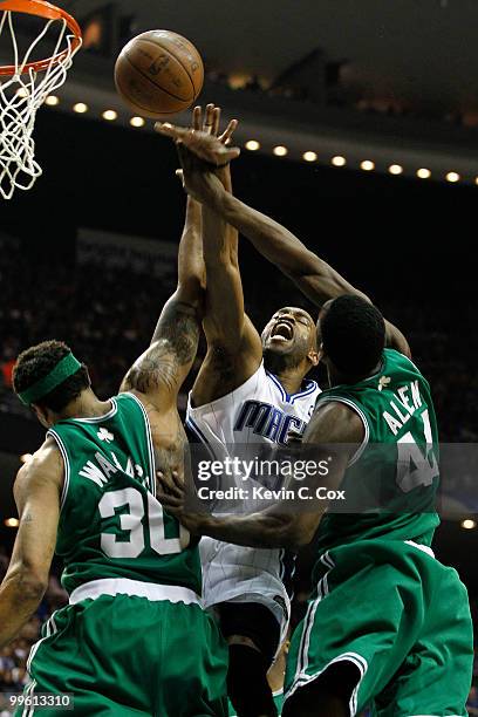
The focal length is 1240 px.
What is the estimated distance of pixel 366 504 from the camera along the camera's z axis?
13.2 ft

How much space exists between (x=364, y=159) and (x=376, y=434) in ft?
41.2

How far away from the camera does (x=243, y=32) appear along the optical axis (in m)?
16.6

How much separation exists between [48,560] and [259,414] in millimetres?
1424

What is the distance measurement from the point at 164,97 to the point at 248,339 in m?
1.17

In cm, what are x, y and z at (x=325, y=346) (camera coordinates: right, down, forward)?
(28, -4, 407)

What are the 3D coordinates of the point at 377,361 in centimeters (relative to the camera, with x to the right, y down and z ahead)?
(46, 1, 409)

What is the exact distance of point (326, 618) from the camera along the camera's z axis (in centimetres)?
390

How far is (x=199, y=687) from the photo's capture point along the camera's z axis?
394 centimetres

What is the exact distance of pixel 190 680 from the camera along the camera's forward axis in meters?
3.93

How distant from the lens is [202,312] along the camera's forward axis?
15.8 feet

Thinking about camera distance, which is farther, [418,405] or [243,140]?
[243,140]

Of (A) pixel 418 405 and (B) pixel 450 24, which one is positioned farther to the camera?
(B) pixel 450 24

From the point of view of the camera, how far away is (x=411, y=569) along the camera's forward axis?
3.94 meters

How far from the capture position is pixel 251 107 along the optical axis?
15570mm

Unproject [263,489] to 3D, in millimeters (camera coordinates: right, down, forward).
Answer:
(91, 492, 4668)

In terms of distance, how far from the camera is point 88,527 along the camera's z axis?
13.1 ft

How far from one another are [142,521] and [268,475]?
2.57 feet

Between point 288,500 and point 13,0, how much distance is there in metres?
3.99

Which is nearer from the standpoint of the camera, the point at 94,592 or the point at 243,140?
the point at 94,592

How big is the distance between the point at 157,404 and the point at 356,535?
0.86 m
